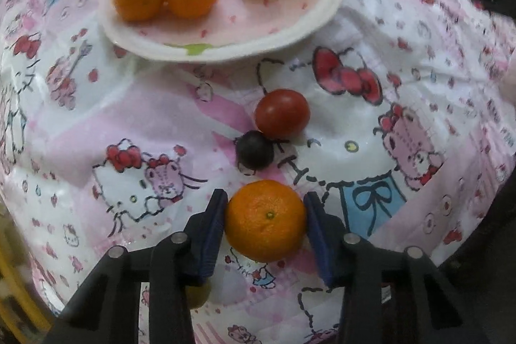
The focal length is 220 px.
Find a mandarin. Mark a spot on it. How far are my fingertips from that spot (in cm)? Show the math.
Where the fingertips would meet: at (264, 198), depth: about 13.1 cm
Mandarin: at (266, 220), depth: about 9.7 cm
Ahead = object depth - fingertip depth = 9.7 - 13.1 = -3.4 cm
Right of the fingertips: about 0.1 cm
Down from the fingertips: about 0.2 cm
Total distance = sqrt(ahead^2 + right^2 + down^2) = sqrt((-3.4)^2 + 0.1^2 + 0.2^2) = 3.4 cm
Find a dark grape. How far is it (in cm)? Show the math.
Pixel: (254, 149)
Opposite edges: (235, 141), (273, 160)
Size in the image = sqrt((273 - 235)^2 + (160 - 141)^2) = 42 px
True size: about 2.5 cm
Distance from the camera = focal length * true size / size in the image = 220 * 2.5 / 42 = 13.1 cm
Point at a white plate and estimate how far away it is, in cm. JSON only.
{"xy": [228, 51], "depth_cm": 11.4}
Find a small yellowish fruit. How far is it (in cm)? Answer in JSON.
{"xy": [197, 297], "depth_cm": 9.8}
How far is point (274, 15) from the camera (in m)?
0.145
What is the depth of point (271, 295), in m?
0.115
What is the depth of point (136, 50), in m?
0.107
